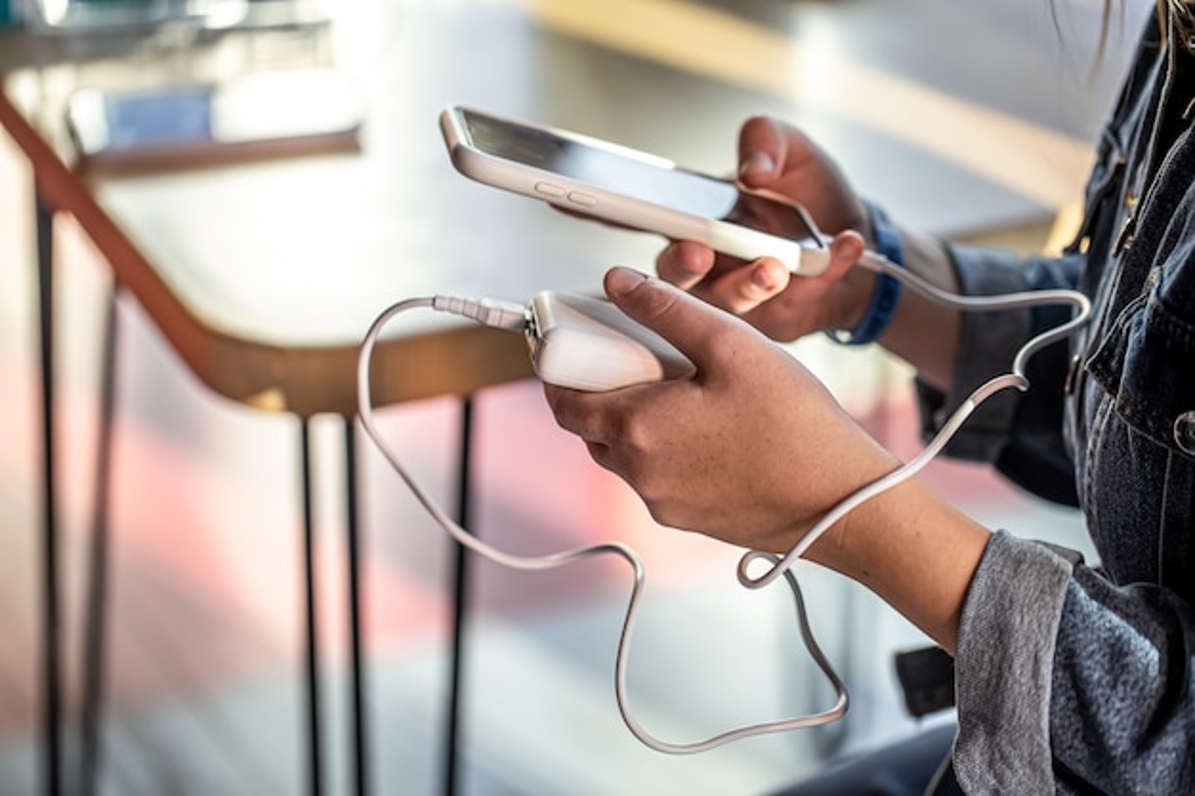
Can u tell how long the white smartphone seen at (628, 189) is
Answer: 5.8 inches.
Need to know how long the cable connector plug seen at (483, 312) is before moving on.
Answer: Looks like 1.3 inches.
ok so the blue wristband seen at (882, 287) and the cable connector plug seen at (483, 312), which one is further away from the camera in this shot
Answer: The blue wristband sits farther back.
